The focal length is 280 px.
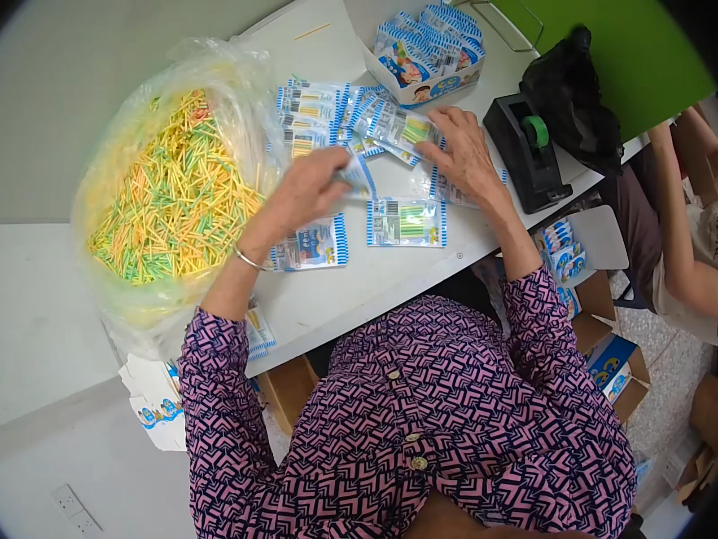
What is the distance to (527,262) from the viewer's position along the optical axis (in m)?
0.28

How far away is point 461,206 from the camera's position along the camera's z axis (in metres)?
0.34

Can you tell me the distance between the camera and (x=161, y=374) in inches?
17.15

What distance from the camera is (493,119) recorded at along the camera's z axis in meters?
0.29

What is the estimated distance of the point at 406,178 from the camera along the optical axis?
0.35 metres

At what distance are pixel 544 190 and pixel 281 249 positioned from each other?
1.219 ft

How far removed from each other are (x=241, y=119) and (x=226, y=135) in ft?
0.11

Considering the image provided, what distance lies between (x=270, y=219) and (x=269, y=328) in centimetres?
20.0

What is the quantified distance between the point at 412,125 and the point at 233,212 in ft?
0.97

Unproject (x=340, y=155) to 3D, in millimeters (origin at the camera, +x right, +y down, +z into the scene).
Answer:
(-19, -125, 283)

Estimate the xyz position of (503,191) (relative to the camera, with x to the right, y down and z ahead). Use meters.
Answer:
(0.167, -0.090, 0.277)

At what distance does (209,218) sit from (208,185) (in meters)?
0.06

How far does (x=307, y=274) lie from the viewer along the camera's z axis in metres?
0.39

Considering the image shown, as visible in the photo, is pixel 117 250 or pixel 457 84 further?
pixel 117 250

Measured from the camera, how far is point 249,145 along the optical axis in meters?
0.36

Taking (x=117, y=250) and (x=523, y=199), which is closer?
(x=523, y=199)

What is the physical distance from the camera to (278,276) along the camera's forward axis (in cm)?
39.2

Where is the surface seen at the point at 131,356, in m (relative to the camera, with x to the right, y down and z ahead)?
(-0.540, 0.205, 0.463)

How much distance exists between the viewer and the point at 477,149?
0.27 metres

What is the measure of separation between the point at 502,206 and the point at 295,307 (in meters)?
0.31
